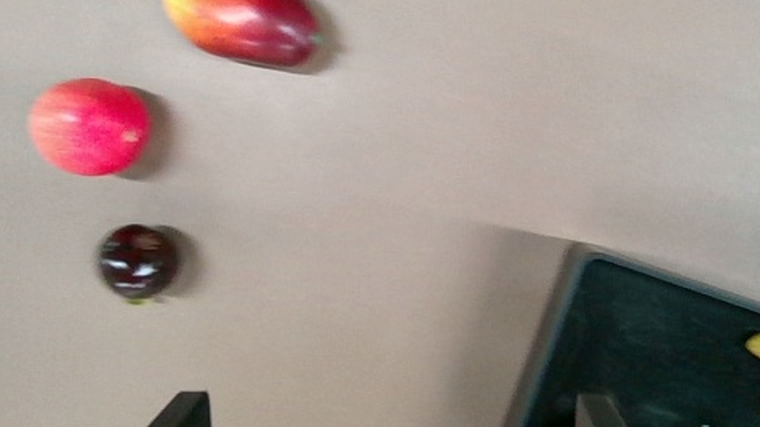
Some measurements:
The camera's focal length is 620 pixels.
Question: Pushing the mango away from the bright red fruit near (88, 127): right or left, camera view?
(a) left
(b) right
Answer: (b) right

Question: If the mango started tipping sideways toward the bright red fruit near (88, 127), which side of the mango, right or left as the camera sees it, would need a brace?
(a) left
(b) right
Answer: (a) left

Question: If you stood in front of the camera looking at it, would the small dark fruit near (136, 261) be on your right?
(a) no
(b) yes
Answer: (b) yes

